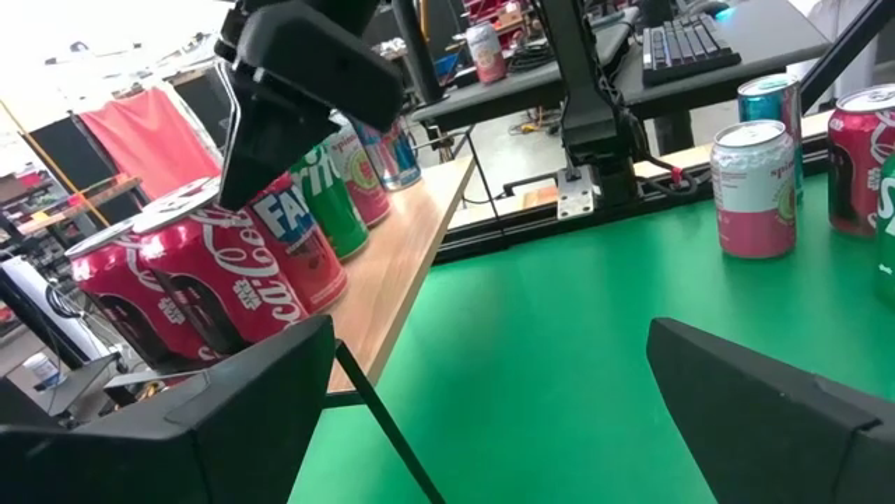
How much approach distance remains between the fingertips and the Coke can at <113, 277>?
approx. 16.3 cm
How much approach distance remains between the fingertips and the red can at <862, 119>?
approx. 28.7 cm
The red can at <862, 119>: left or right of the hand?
right
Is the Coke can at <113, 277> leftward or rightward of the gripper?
left
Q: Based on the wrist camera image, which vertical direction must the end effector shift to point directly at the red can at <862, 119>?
up
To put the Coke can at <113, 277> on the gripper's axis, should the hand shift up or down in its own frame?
down
